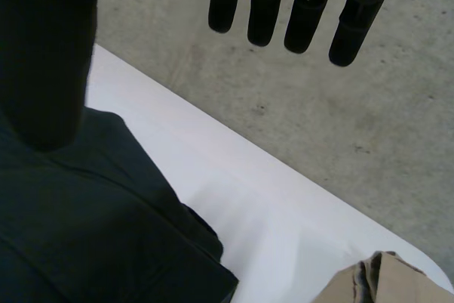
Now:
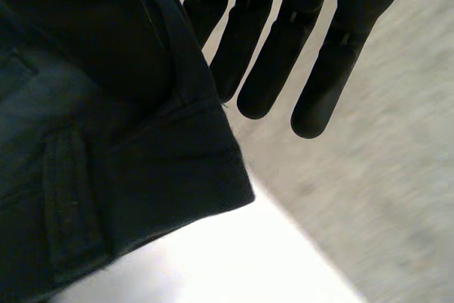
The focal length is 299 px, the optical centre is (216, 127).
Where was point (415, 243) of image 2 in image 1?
[367, 125]
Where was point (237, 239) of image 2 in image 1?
[205, 164]
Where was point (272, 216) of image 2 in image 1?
[238, 140]
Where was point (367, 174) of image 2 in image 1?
[313, 76]
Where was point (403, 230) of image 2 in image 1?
[354, 117]
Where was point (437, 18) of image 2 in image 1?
out of view
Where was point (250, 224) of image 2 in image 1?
[216, 150]
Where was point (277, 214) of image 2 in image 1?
[244, 137]
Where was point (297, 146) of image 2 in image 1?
[246, 70]
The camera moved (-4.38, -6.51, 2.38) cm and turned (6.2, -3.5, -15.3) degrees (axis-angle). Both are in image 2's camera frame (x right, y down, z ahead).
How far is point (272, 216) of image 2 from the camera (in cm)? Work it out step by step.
In image 1: (238, 140)
Lens distortion: small
Without the rotation = (238, 140) rotated by (-6.2, 3.5, 15.3) degrees = (248, 180)
Parallax in y = 180 - 216 = -36 px
Pixels from centre = 180 - 127 = 53 px
Depth = (focal length * move down - pixels from centre * move ahead) / parallax = (299 * (-6.51) - 53 * 2.38) / (-36) = (-1946.49 - 126.14) / (-36) = -2072.63 / (-36) = 57.6 cm
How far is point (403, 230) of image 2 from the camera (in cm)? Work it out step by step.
In image 1: (354, 117)
Lens distortion: small
Without the rotation = (354, 117) rotated by (-6.2, 3.5, 15.3) degrees = (371, 190)
Parallax in y = 190 - 230 = -40 px
Pixels from centre = 190 - 127 = 63 px
Depth = (focal length * move down - pixels from centre * move ahead) / parallax = (299 * (-6.51) - 63 * 2.38) / (-40) = (-1946.49 - 149.94) / (-40) = -2096.43 / (-40) = 52.4 cm
